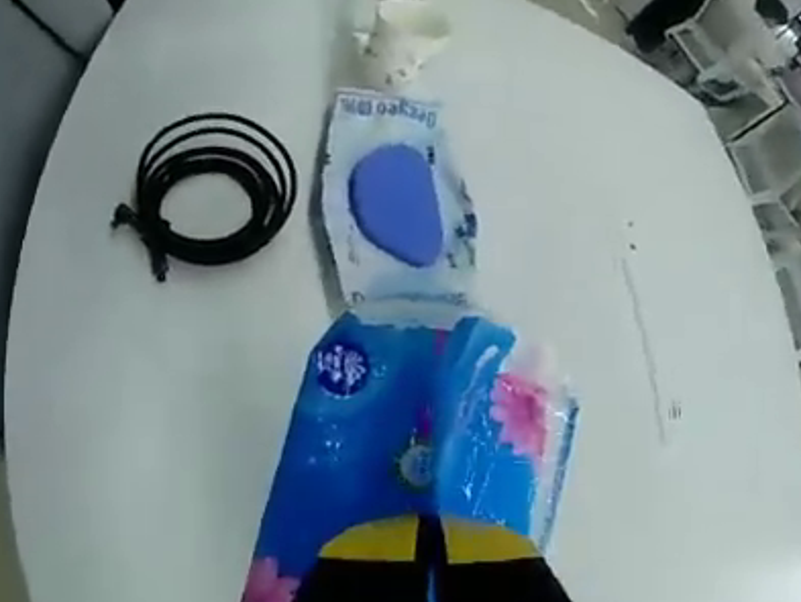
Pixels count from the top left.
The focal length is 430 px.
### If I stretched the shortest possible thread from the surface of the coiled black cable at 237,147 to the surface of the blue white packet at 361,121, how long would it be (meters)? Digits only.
0.018

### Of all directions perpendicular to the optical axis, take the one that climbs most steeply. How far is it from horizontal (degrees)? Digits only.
30

